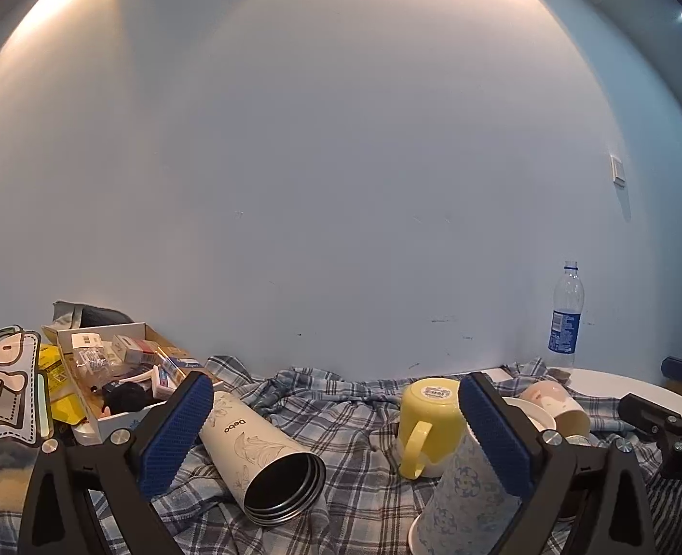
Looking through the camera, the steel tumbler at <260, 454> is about 196 millimetres away.
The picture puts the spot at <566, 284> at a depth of 442 millimetres.
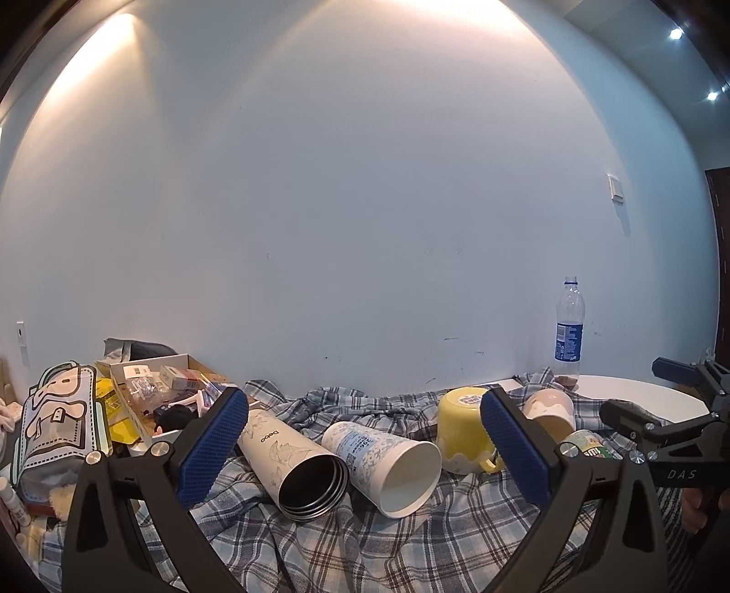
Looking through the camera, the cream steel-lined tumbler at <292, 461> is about 223 millimetres away.
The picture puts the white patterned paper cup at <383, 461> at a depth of 231 millimetres.
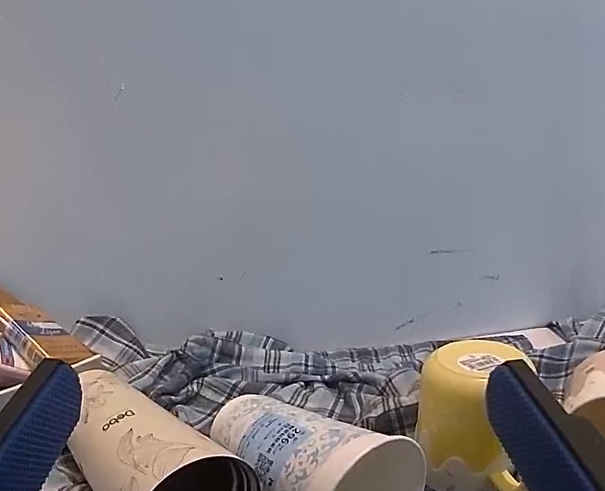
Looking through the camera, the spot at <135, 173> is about 488 millimetres away.
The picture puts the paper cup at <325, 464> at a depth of 238 millimetres.
